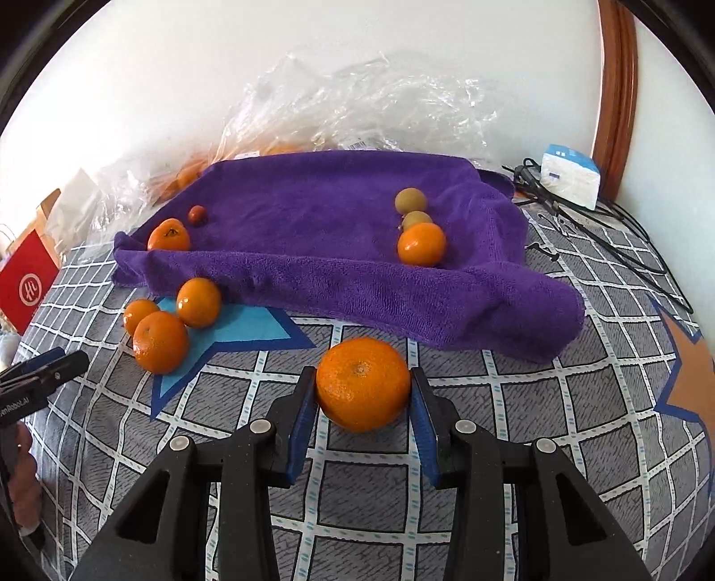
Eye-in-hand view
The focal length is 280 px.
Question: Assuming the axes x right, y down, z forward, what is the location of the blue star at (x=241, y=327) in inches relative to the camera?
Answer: (-3.1, 0.6, 6.5)

